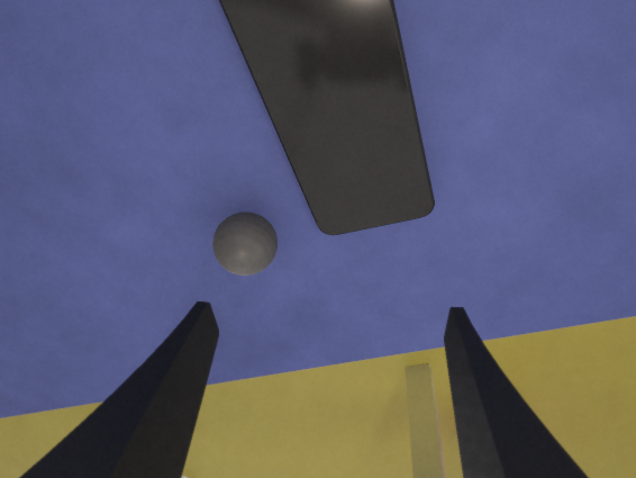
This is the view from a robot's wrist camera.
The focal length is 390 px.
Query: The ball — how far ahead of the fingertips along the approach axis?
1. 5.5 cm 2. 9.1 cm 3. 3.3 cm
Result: 2
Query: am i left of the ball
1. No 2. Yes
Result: 1
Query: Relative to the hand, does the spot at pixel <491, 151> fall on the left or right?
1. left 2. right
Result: 2
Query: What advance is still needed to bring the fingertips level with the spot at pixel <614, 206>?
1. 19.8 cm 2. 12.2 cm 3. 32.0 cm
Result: 2
